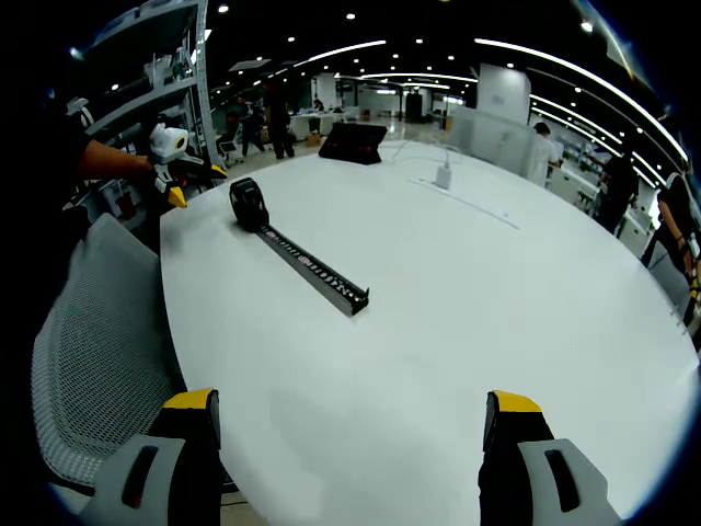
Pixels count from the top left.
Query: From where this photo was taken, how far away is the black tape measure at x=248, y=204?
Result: 346 mm
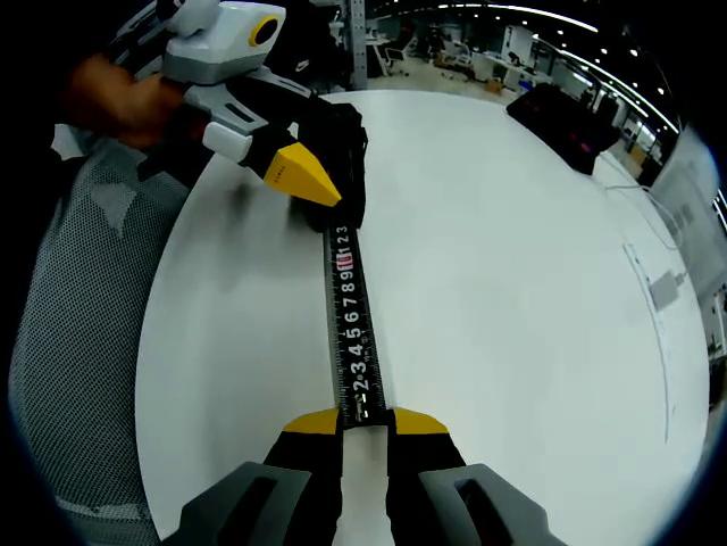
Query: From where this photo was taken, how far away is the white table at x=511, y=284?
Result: 161 mm
